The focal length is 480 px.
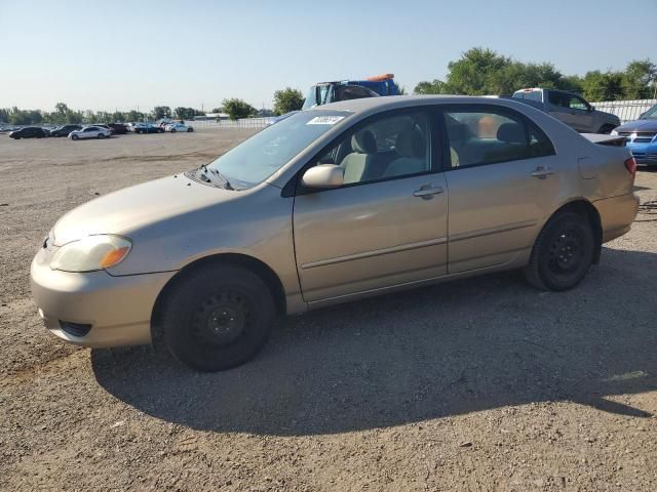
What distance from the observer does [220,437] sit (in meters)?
2.55

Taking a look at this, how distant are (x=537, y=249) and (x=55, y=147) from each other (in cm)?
3692

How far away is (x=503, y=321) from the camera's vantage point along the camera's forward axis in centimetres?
370

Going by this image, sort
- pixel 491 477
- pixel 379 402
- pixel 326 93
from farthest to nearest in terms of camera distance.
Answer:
1. pixel 326 93
2. pixel 379 402
3. pixel 491 477

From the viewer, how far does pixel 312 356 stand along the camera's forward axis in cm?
331

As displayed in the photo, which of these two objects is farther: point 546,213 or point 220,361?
point 546,213

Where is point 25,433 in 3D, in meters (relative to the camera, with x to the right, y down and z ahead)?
(-1.65, 1.02, 2.62)

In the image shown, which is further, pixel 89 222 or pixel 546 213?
pixel 546 213

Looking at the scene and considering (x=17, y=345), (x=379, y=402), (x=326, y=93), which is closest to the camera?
(x=379, y=402)

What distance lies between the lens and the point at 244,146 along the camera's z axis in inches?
163

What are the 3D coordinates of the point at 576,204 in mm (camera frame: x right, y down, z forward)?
(2111, -354, 4105)

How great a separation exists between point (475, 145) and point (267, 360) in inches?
89.1

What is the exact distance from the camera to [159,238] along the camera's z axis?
2.87 meters

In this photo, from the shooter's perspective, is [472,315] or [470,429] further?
[472,315]

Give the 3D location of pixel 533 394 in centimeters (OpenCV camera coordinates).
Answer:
(119, 86, 279)

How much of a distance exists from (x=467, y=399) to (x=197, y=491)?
5.03 feet

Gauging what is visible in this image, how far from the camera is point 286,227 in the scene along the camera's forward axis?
309 cm

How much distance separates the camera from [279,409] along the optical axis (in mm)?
2750

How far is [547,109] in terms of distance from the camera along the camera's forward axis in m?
13.6

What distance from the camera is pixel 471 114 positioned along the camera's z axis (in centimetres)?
382

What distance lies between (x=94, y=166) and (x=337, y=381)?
17.3 m

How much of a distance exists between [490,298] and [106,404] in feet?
9.91

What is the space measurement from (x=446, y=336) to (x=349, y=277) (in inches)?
33.2
